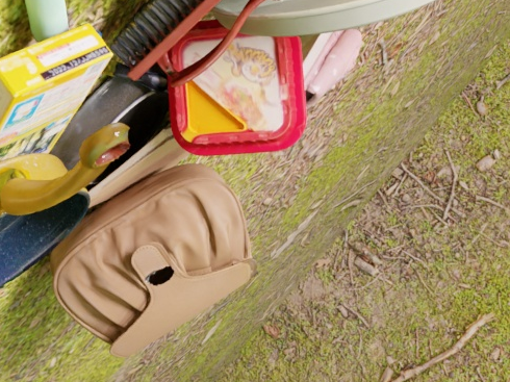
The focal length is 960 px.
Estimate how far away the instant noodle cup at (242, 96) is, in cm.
84.7
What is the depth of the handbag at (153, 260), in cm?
95.2
